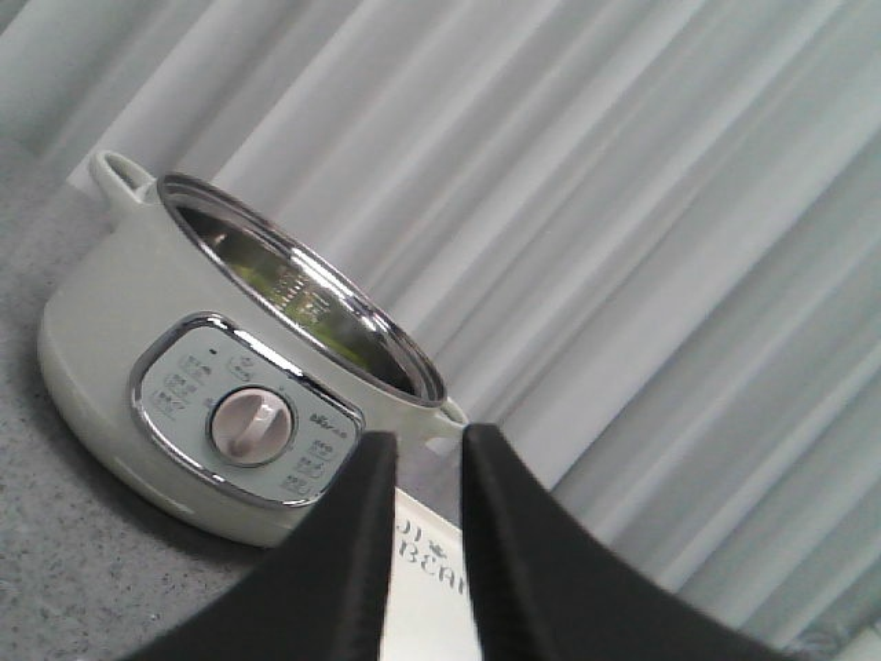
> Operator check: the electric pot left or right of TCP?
left
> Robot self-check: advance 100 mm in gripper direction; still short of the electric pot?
yes
